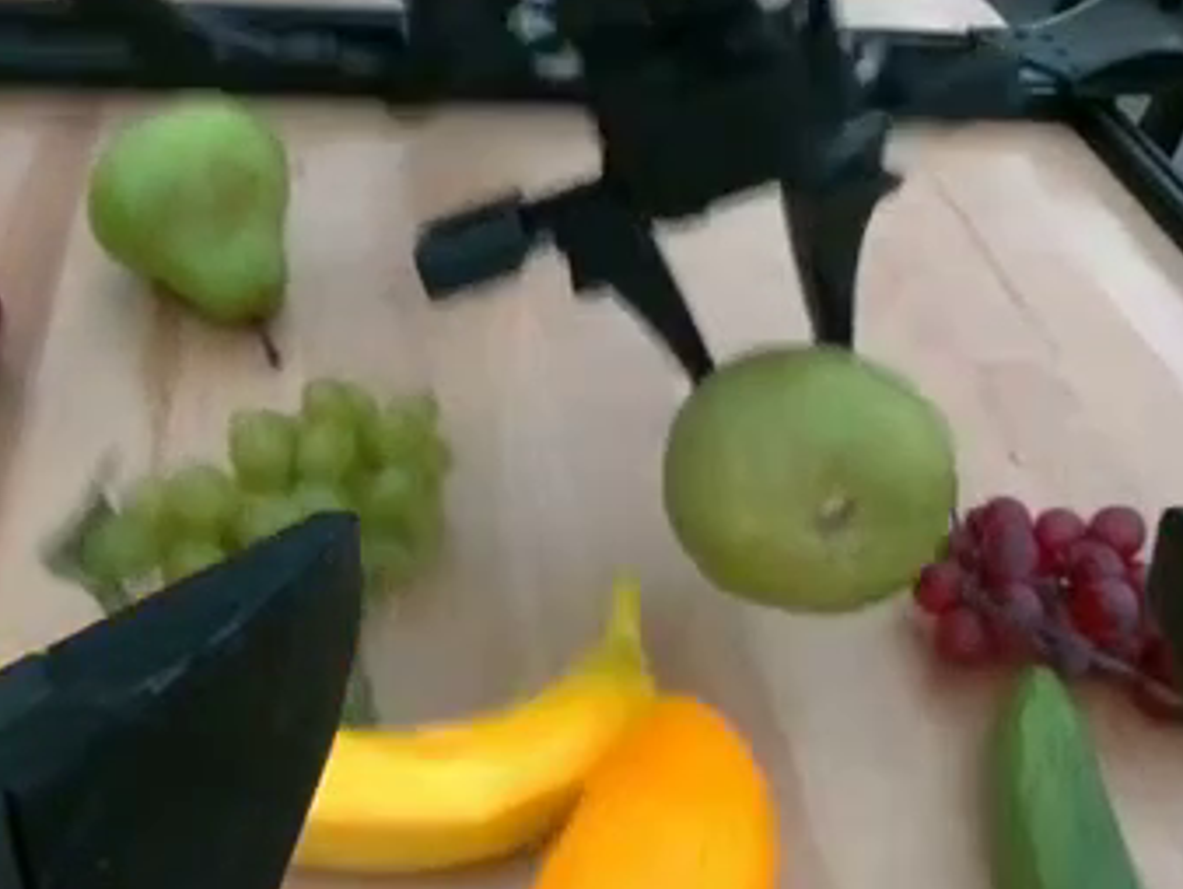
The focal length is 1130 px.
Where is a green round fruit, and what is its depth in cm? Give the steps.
Position in the image: (806, 456)
Opposite edges: (663, 479), (953, 479)
Size in the image = 953 − 663 = 290 px
Physical size ≈ 7.6 cm
Depth = focal length × physical size ÷ size in the image = 1130 × 7.6 ÷ 290 = 29.6 cm
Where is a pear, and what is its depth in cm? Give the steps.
Position in the image: (194, 166)
Opposite edges: (185, 297), (192, 98)
Size in the image = √((192 − 185)² + (297 − 98)²) = 199 px
Physical size ≈ 7.5 cm
Depth = focal length × physical size ÷ size in the image = 1130 × 7.5 ÷ 199 = 42.6 cm
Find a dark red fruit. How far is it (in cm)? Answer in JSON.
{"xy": [1118, 526], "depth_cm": 37.1}
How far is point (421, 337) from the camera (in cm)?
45.2
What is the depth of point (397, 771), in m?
0.28
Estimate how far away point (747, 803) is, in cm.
27.9
